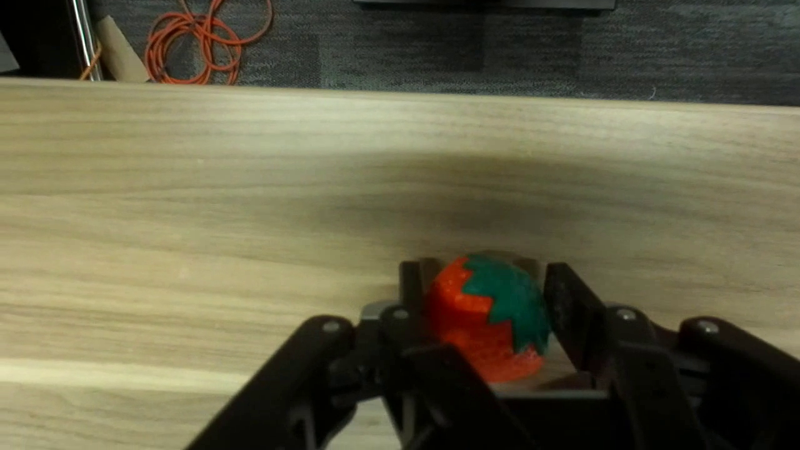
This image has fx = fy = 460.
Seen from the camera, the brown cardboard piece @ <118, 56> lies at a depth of 124.5 cm.
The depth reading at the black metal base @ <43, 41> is 113.9 cm.
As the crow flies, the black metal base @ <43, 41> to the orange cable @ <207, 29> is 38.9 cm.
